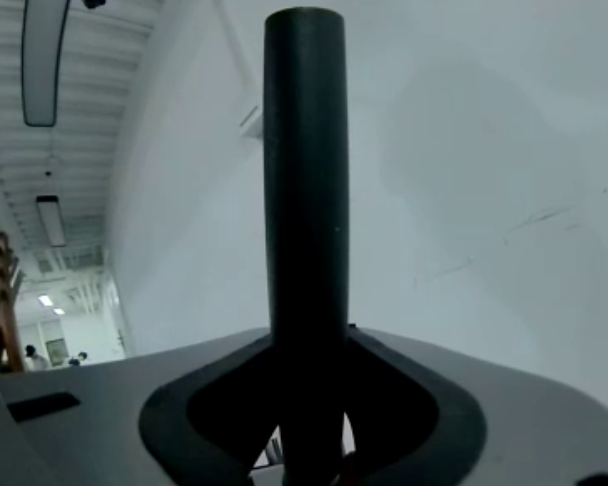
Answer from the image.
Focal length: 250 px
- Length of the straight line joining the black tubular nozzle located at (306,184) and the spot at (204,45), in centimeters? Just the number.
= 86.7
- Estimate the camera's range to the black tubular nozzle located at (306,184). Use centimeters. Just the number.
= 8.2
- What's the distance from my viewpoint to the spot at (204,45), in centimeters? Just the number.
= 62.3
